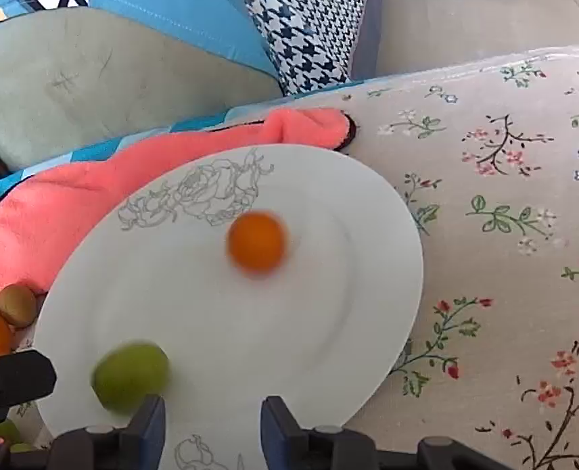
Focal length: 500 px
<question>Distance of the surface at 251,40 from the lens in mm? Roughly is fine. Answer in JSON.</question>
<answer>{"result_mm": 383}</answer>
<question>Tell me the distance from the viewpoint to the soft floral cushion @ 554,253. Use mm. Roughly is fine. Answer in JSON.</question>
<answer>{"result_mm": 211}</answer>
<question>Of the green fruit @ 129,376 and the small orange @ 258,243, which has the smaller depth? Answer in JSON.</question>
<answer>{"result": "green fruit"}</answer>
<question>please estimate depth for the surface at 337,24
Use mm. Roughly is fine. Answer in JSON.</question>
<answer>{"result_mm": 681}</answer>
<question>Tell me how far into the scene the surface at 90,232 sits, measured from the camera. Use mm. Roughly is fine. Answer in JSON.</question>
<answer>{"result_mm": 297}</answer>
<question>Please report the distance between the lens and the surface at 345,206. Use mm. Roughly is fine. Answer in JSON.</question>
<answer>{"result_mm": 255}</answer>
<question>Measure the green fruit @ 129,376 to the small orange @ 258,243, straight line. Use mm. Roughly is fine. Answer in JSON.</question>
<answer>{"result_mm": 87}</answer>
